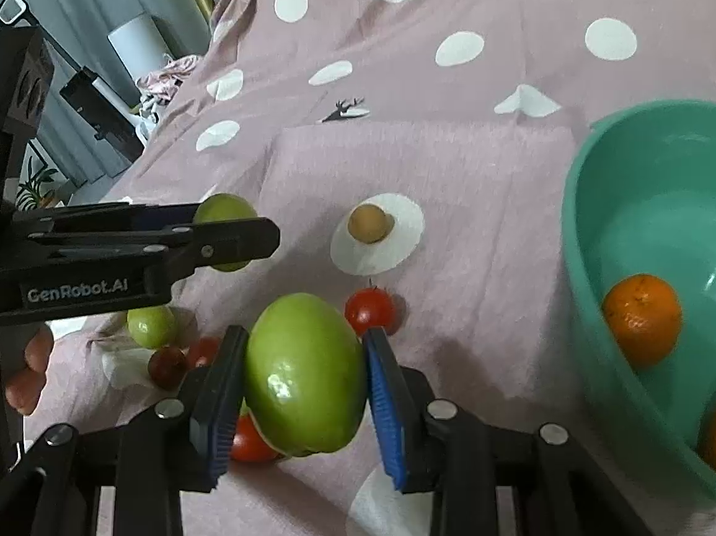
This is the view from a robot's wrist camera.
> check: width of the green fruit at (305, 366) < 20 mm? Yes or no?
No.
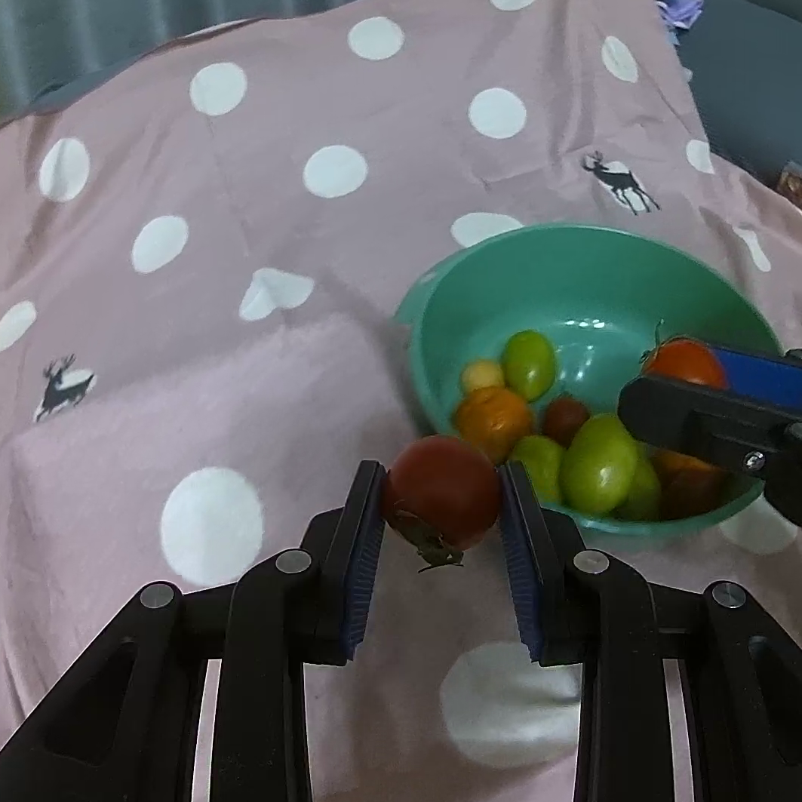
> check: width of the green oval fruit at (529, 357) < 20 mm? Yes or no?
No.
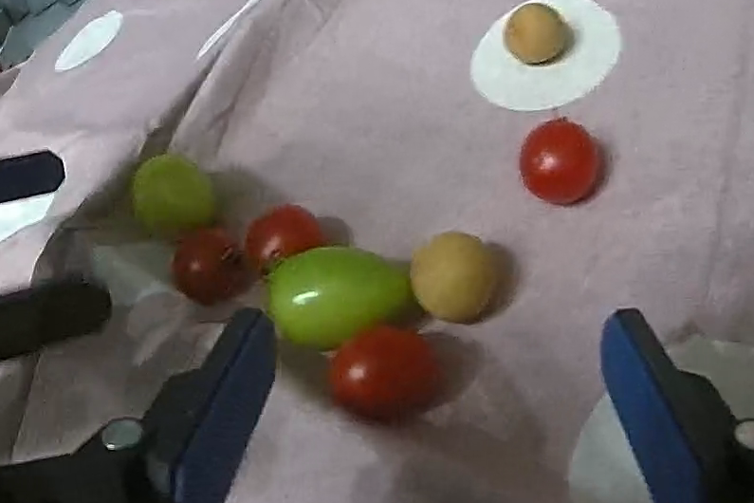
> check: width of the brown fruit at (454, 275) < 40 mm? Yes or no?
Yes.
